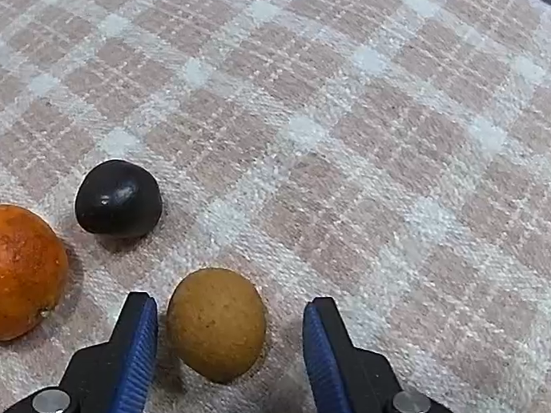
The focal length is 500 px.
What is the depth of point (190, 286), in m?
0.12
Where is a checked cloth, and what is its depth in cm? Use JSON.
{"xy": [382, 96], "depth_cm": 15.5}
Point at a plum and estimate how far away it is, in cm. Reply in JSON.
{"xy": [118, 198], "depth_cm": 13.4}
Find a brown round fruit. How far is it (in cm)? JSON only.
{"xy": [218, 324], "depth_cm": 11.0}
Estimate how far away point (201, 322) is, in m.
0.11
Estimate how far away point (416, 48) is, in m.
0.16
